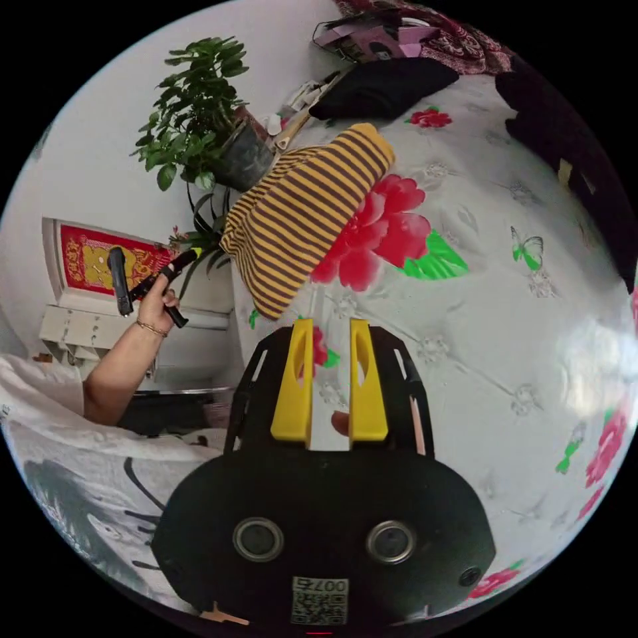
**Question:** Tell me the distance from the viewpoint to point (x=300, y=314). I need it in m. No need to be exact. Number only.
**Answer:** 0.32

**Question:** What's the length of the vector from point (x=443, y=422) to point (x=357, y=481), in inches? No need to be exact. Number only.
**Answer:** 8

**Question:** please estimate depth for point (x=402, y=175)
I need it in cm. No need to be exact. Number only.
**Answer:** 23

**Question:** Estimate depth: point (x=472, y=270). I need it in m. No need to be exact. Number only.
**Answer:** 0.17

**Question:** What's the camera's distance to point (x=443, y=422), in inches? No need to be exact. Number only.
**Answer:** 7

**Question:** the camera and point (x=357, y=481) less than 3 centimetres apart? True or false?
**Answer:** False

